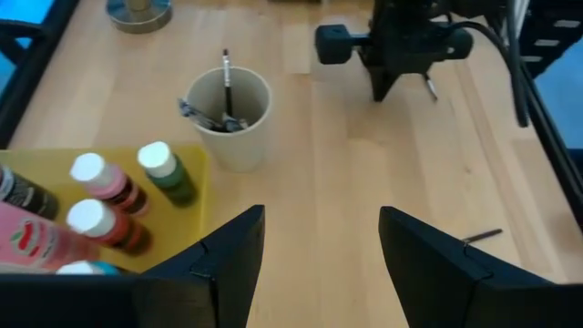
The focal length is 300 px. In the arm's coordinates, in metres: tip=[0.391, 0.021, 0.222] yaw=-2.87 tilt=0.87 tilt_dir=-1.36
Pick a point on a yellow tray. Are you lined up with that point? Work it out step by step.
Yellow tray: at (175, 224)
Spot straight below the gripper: (290, 293)
Error right in the picture ~ -0.131 m
Error up in the picture ~ 0.071 m
Picture right, in the arm's axes = (cos(yaw), sin(yaw)) = (cos(-2.87), sin(-2.87)) = (-0.963, -0.268)
Picture up, in the arm's axes = (-sin(yaw), cos(yaw)) = (0.268, -0.963)
Move = error right * picture right + error up * picture up = -0.131 * (-0.963, -0.268) + 0.071 * (0.268, -0.963) = (0.145, -0.033) m
Target = tip + move = (0.391, 0.021) + (0.145, -0.033) = (0.536, -0.012) m
Length of the move = sqrt(0.145**2 + (-0.033)**2) = 0.149 m
Lined up (within 0.02 m)? 0.149 >= 0.02, so no
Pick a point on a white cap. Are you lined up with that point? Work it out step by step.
White cap: at (157, 159)
Spot straight below the gripper: (290, 293)
Error right in the picture ~ -0.121 m
Error up in the picture ~ 0.094 m
Picture right, in the arm's axes = (cos(yaw), sin(yaw)) = (cos(-2.87), sin(-2.87)) = (-0.963, -0.268)
Picture up, in the arm's axes = (-sin(yaw), cos(yaw)) = (0.268, -0.963)
Move = error right * picture right + error up * picture up = -0.121 * (-0.963, -0.268) + 0.094 * (0.268, -0.963) = (0.142, -0.058) m
Target = tip + move = (0.391, 0.021) + (0.142, -0.058) = (0.533, -0.037) m
Length of the move = sqrt(0.142**2 + (-0.058)**2) = 0.153 m
Lined up (within 0.02 m)? 0.153 >= 0.02, so no
